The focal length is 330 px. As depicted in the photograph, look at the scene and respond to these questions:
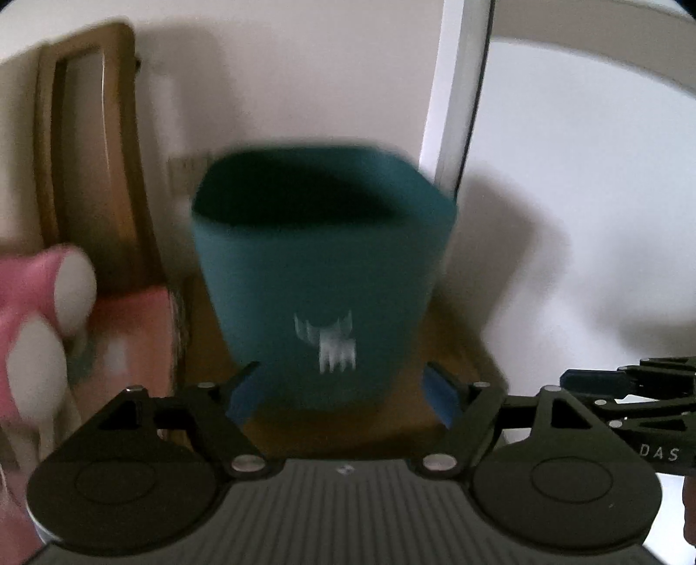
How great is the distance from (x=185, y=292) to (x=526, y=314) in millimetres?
611

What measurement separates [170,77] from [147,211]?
0.685 ft

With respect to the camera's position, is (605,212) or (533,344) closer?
(605,212)

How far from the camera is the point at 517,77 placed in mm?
378

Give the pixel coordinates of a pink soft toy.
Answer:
(48, 304)

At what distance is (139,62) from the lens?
1.040 ft

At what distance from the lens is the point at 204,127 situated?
424 millimetres

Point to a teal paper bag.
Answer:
(322, 278)

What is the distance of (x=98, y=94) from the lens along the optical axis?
27.6 cm

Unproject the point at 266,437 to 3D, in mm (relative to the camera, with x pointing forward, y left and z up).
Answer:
(382, 97, -184)

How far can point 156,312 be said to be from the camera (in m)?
0.455

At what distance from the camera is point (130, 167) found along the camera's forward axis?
34.4cm

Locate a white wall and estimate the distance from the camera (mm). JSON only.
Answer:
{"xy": [587, 217], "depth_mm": 332}

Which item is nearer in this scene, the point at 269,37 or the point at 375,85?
the point at 269,37

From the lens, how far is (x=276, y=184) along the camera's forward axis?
34.5 cm

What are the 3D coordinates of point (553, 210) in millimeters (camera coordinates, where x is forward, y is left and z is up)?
(391, -307, 122)

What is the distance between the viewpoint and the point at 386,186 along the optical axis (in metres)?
0.371

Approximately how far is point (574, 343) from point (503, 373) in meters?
0.187

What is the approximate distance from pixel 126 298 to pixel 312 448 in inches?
14.46
